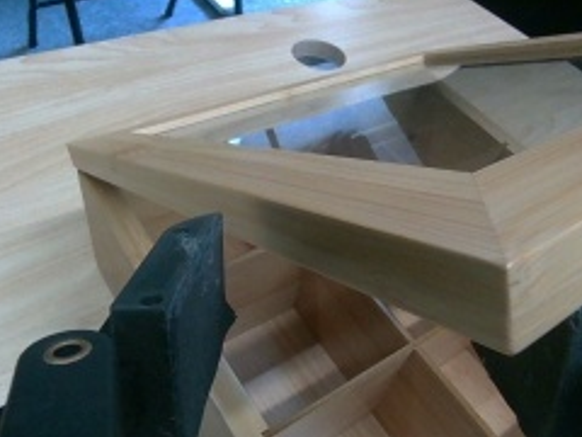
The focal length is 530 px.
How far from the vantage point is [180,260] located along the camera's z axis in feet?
0.273

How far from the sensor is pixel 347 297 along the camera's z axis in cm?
24.1

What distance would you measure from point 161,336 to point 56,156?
315 mm

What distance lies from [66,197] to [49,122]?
0.076 metres

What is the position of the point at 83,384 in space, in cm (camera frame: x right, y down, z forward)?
(-2.4, 2.0, 6.1)

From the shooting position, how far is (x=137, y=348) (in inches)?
2.83

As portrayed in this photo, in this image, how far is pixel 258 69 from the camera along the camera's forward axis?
1.492 feet

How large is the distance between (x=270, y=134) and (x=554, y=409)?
0.209 m

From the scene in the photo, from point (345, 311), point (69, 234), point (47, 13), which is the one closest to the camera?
point (345, 311)

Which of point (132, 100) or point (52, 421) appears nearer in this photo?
point (52, 421)

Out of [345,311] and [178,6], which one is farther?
[178,6]

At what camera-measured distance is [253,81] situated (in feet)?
1.449

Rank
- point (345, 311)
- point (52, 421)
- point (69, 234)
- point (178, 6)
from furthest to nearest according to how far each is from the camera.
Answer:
point (178, 6), point (69, 234), point (345, 311), point (52, 421)

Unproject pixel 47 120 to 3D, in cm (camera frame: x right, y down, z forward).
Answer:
(-17.0, -6.8, 37.2)

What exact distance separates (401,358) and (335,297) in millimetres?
51

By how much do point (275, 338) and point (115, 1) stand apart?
1.608 m

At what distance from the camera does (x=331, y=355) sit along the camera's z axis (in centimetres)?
27.1

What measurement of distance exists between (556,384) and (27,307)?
26.8cm

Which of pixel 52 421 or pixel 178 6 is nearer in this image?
pixel 52 421

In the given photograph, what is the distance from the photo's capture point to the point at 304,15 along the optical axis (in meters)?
0.529

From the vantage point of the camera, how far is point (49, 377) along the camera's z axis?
0.207ft

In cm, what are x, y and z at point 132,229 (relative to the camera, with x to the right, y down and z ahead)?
(-6.7, 0.5, 22.4)

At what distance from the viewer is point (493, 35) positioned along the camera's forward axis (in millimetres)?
559
